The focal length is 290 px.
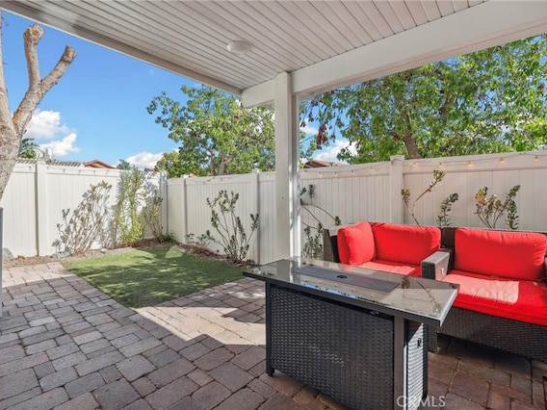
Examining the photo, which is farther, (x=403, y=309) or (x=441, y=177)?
(x=441, y=177)

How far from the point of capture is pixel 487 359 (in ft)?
7.40

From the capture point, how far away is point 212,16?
251 centimetres

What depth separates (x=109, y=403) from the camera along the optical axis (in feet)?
5.89

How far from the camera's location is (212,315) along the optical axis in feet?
10.2

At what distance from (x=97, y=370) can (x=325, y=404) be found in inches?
64.9

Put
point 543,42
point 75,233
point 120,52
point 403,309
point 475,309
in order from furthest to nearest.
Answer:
1. point 75,233
2. point 543,42
3. point 120,52
4. point 475,309
5. point 403,309

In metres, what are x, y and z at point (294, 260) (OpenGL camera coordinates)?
(0.17, -0.45, -2.40)

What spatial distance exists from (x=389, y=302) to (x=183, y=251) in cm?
557

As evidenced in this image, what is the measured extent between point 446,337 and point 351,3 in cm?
294

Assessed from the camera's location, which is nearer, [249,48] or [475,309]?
[475,309]

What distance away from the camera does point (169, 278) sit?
4.44m

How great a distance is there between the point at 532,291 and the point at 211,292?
3.25 meters

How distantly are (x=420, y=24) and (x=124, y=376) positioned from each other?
3.76 metres

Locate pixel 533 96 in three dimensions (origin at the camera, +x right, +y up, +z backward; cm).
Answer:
(410, 171, -467)

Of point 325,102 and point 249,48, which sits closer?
point 249,48

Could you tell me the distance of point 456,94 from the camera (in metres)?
4.75

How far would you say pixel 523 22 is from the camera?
227 centimetres

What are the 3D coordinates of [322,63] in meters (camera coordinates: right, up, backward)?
(0.56, 1.63, -3.37)

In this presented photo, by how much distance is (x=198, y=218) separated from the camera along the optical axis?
672 centimetres

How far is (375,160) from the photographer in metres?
6.05

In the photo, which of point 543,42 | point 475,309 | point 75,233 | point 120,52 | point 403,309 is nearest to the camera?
point 403,309

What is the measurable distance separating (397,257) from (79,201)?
6446 mm
